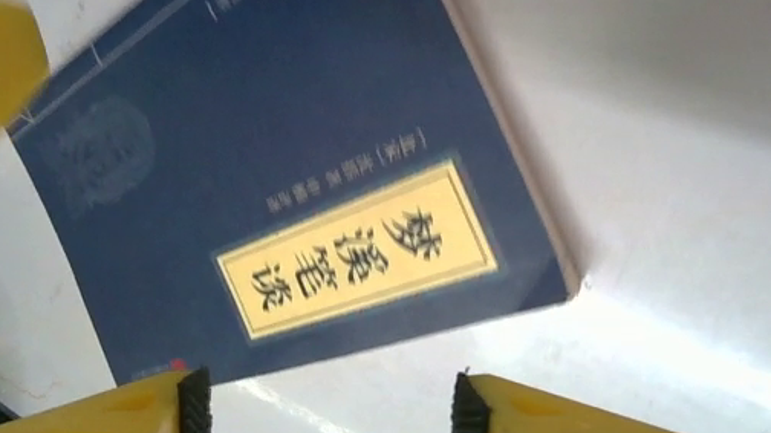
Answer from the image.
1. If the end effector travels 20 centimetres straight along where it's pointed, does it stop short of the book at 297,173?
No
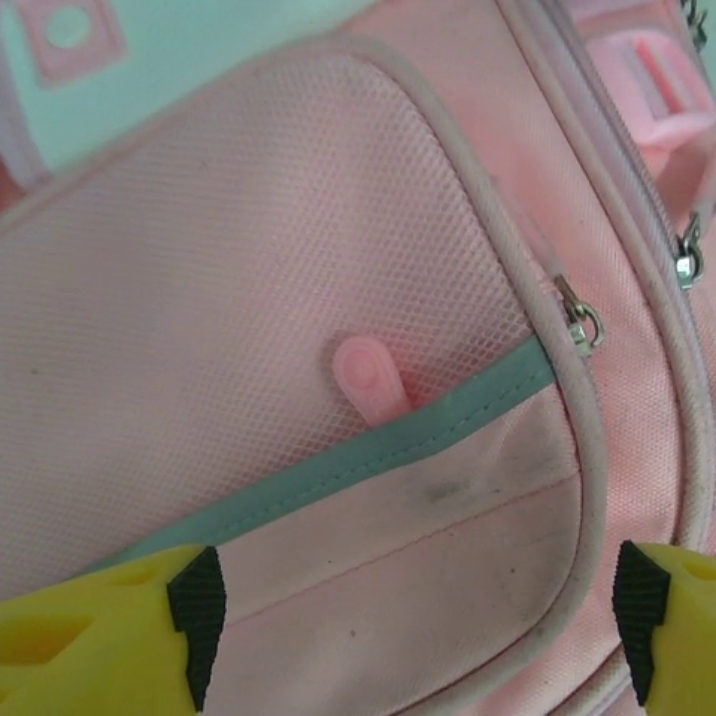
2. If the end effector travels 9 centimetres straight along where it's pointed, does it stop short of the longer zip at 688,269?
No
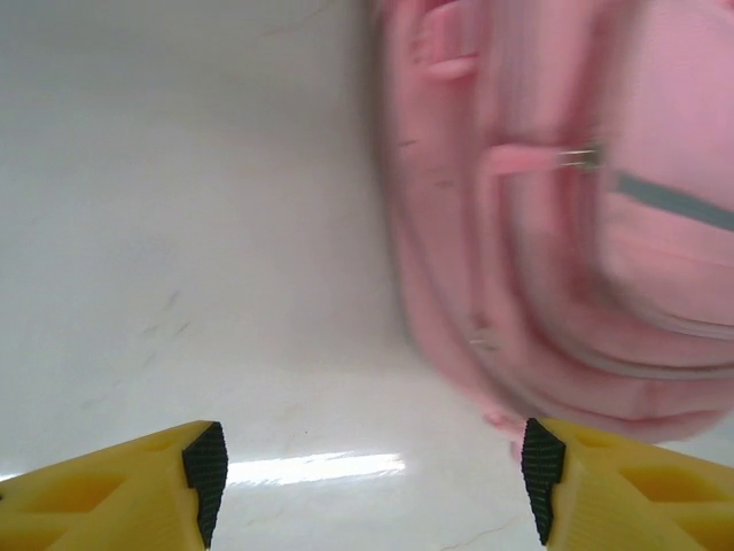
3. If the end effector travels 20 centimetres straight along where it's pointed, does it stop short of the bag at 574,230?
No
